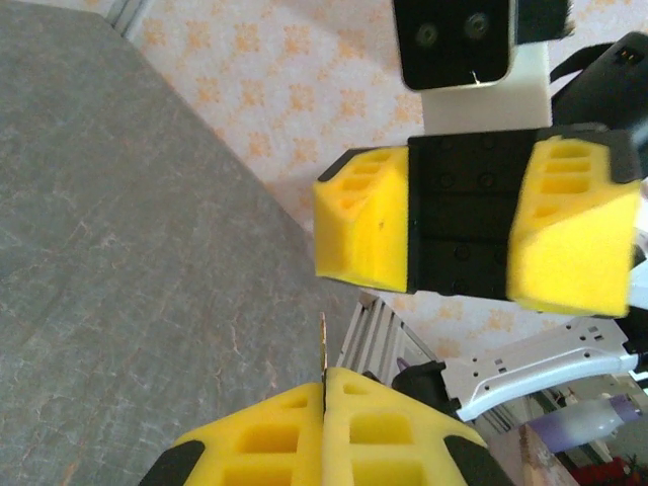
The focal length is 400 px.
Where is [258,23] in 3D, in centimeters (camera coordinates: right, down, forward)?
(-10.5, -38.2, 68.7)

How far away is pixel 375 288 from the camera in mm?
138

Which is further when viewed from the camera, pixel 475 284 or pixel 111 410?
pixel 111 410

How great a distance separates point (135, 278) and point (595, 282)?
1.436 feet

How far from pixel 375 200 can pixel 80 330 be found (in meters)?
0.349

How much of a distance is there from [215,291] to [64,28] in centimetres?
48.0

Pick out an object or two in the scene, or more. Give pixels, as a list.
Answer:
- key (323, 349)

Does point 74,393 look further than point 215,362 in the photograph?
No

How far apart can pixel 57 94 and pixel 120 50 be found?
0.223 meters

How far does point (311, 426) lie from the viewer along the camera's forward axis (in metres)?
0.070

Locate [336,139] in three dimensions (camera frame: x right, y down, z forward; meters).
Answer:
(0.032, -0.191, 0.726)

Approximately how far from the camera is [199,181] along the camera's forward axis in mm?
626

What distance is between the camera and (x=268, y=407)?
0.076 meters

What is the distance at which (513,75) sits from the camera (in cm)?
14.9

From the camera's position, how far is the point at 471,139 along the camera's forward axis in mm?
157

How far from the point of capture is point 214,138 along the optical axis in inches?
28.95

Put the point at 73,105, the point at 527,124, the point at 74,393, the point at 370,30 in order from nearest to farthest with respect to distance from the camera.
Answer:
the point at 527,124, the point at 74,393, the point at 73,105, the point at 370,30

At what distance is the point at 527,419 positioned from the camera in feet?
3.268
